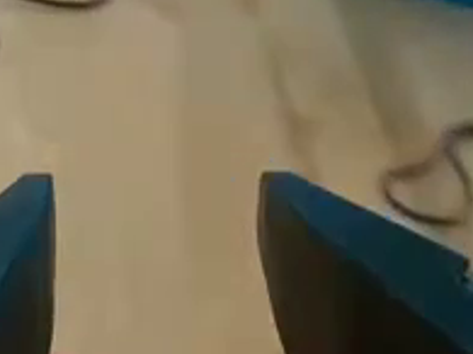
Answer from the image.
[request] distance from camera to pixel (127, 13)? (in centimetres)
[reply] about 38.1 cm
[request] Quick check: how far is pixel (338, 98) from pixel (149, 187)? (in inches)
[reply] about 5.0 in
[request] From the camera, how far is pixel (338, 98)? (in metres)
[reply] about 0.380 m
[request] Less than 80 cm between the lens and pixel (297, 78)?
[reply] yep
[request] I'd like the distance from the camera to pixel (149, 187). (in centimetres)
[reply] about 28.9 cm
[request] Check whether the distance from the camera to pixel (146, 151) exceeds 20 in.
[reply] nope
